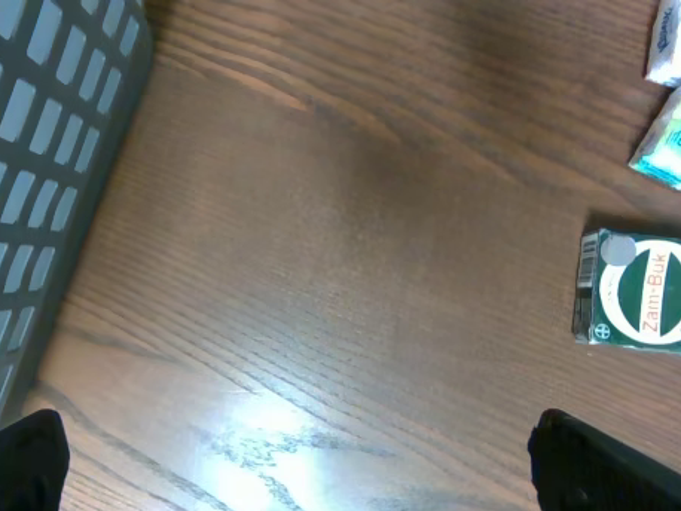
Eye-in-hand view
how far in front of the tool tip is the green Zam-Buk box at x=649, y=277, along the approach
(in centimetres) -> Around 15.8 centimetres.
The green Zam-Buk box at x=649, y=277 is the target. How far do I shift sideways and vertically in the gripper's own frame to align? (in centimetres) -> 19.1 centimetres right, 4.5 centimetres down.
